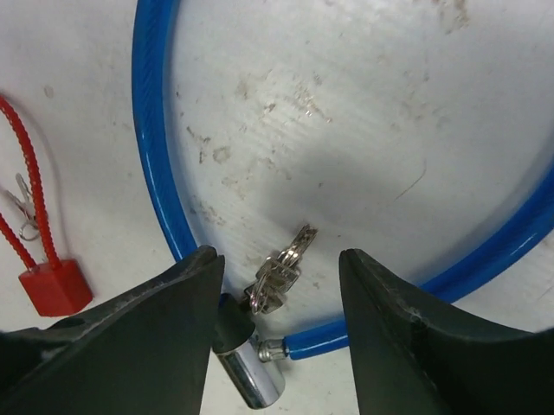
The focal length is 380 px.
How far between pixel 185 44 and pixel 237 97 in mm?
31

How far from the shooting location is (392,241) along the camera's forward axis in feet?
0.524

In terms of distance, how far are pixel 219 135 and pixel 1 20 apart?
12.6 cm

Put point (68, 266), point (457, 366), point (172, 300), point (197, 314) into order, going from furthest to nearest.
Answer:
point (68, 266) → point (197, 314) → point (172, 300) → point (457, 366)

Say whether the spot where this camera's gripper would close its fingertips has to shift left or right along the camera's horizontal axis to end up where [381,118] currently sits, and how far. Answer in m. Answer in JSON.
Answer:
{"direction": "right", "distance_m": 0.039}

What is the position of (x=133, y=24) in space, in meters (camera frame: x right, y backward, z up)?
(-0.061, -0.161, 0.079)

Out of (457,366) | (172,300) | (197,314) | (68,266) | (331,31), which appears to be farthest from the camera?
(68,266)

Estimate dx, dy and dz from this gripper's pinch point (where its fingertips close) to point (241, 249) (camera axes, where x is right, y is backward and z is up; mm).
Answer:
(-19, -40, -3)

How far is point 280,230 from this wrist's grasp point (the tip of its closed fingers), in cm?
2.8

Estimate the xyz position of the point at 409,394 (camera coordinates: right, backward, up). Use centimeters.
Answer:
(2.4, -6.8, -3.4)

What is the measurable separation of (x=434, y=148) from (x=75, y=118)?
17.2 centimetres

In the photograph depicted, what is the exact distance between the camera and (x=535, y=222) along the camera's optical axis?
0.420 feet

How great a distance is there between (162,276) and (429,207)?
10.4 centimetres

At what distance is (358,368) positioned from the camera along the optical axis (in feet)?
0.366

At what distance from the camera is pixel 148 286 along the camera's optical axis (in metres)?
0.100

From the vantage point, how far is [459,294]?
0.484ft

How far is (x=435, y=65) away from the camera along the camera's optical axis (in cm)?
12.8

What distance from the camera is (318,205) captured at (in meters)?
0.165

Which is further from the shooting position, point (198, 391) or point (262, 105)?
point (262, 105)

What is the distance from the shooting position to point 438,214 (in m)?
0.148

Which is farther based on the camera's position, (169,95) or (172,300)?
(169,95)

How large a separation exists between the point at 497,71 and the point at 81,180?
0.203 metres

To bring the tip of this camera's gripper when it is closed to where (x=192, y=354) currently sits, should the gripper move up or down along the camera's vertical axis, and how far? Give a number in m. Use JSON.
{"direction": "down", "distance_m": 0.024}

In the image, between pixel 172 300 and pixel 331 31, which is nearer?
pixel 172 300

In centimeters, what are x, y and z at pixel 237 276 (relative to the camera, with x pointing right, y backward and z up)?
(-2.0, -19.7, -3.6)

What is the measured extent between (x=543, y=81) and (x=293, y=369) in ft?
0.588

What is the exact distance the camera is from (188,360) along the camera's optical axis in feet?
0.336
